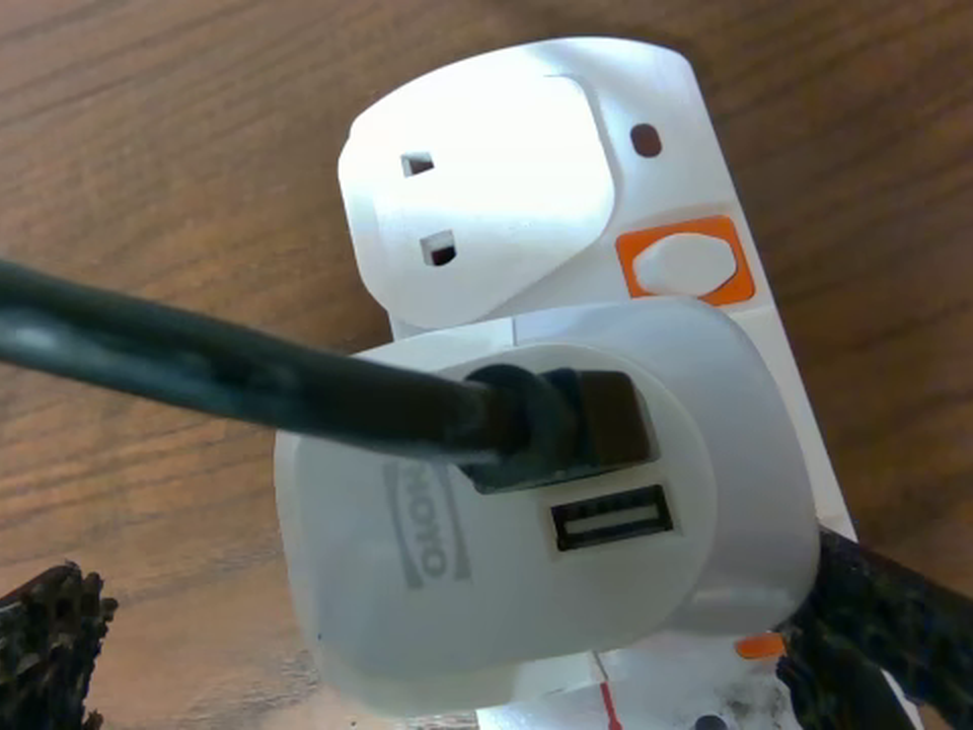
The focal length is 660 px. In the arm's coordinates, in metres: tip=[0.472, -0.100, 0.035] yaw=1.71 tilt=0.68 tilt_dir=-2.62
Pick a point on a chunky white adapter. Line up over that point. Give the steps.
Chunky white adapter: at (530, 507)
Going straight down, the gripper lands at: (397, 603)
Gap right in the image ≈ 0.021 m
Gap up in the image ≈ 0.014 m
Image right, in the arm's axes = (cos(yaw), sin(yaw)) = (cos(1.71), sin(1.71)) = (-0.139, 0.990)
Image up, in the arm's axes = (-sin(yaw), cos(yaw)) = (-0.990, -0.139)
Move = gap right × image right + gap up × image up = 0.021 × (-0.139, 0.990) + 0.014 × (-0.990, -0.139) = (-0.017, 0.019) m
Target = tip + move = (0.472, -0.100) + (-0.017, 0.019) = (0.455, -0.081) m
Distance to move = √((-0.017)² + 0.019²) = 0.025 m
Lined up before the move (within 0.02 m)? 0.025 ≥ 0.02, so no
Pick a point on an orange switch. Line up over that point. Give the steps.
Orange switch: at (686, 266)
Going straight down, the gripper lands at: (397, 603)
Gap right in the image ≈ 0.045 m
Gap up in the image ≈ 0.053 m
Image right, in the arm's axes = (cos(yaw), sin(yaw)) = (cos(1.71), sin(1.71)) = (-0.139, 0.990)
Image up, in the arm's axes = (-sin(yaw), cos(yaw)) = (-0.990, -0.139)
Move = gap right × image right + gap up × image up = 0.045 × (-0.139, 0.990) + 0.053 × (-0.990, -0.139) = (-0.059, 0.037) m
Target = tip + move = (0.472, -0.100) + (-0.059, 0.037) = (0.413, -0.063) m
Distance to move = √((-0.059)² + 0.037²) = 0.070 m
Lined up before the move (within 0.02 m)? 0.070 ≥ 0.02, so no
